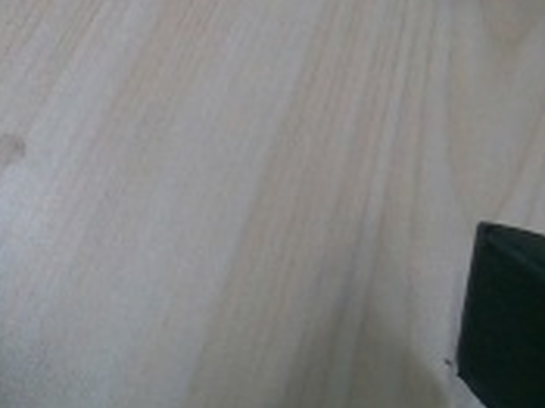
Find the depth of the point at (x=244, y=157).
12.5 cm.

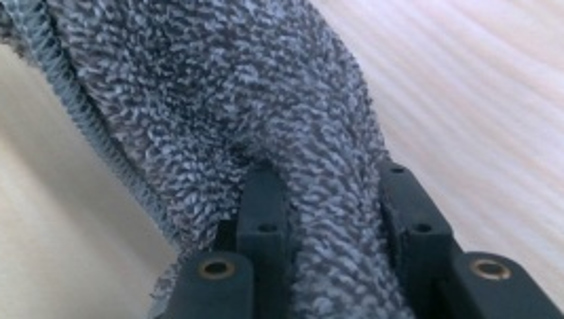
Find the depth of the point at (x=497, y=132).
15.5 cm.

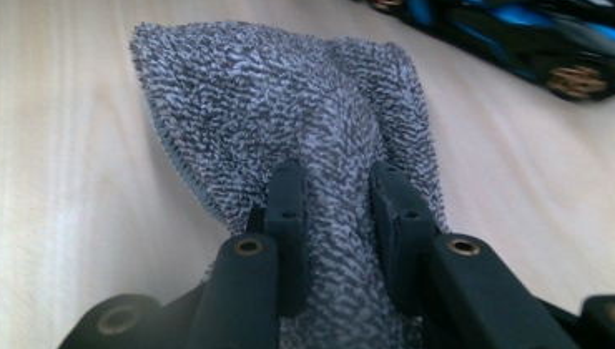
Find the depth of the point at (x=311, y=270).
7.5 cm.

